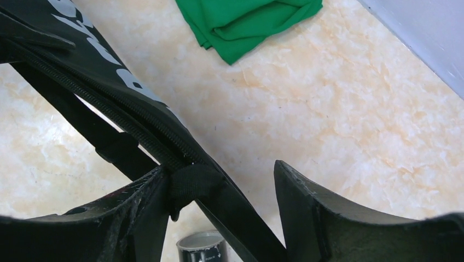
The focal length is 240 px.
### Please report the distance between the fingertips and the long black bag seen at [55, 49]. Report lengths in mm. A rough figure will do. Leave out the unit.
161

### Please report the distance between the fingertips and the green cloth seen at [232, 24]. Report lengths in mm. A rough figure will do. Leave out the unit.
289

